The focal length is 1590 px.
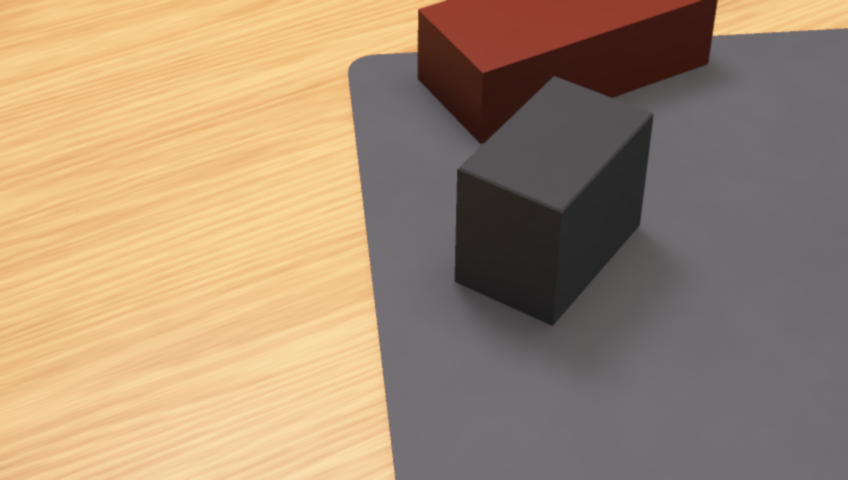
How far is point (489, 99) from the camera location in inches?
28.67

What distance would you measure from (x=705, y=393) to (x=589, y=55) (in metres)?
0.193

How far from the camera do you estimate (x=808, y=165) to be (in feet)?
2.402

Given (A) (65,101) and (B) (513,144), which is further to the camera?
(A) (65,101)

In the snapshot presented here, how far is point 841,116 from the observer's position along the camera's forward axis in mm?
761

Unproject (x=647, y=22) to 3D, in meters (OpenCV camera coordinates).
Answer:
(0.106, -0.103, 0.752)

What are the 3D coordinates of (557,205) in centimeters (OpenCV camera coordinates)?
(5.2, -1.3, 61.3)

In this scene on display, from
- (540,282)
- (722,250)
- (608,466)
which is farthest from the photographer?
(722,250)

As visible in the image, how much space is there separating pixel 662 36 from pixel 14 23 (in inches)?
13.07

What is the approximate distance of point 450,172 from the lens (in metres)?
0.727

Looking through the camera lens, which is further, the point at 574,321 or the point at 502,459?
the point at 574,321

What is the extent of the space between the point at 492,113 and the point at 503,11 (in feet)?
0.176

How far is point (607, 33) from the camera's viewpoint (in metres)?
0.742

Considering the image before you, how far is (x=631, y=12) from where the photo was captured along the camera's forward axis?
29.67 inches

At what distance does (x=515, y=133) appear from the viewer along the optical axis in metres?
0.647

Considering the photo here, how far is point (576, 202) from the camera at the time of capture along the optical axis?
2.033ft

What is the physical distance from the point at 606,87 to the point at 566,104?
10.8 centimetres
